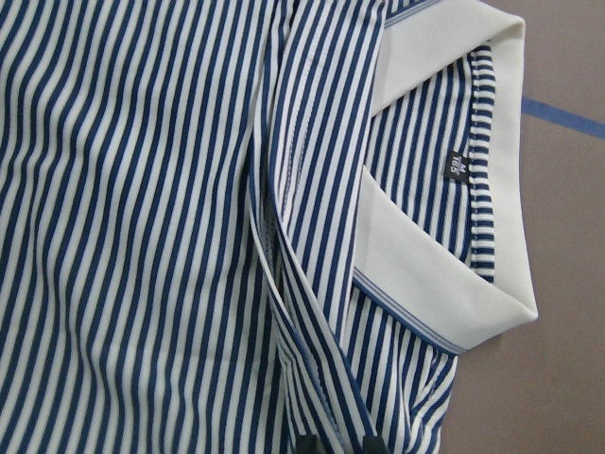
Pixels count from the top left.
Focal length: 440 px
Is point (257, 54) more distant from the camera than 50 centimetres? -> No
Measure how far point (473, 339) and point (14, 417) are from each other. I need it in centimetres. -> Around 18.8 centimetres, point to point.
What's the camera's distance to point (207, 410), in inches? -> I'd say 6.9 inches.
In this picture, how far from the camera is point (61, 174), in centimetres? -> Maybe 18.2 centimetres.
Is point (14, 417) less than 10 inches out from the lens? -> Yes
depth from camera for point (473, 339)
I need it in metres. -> I'd say 0.197 metres.
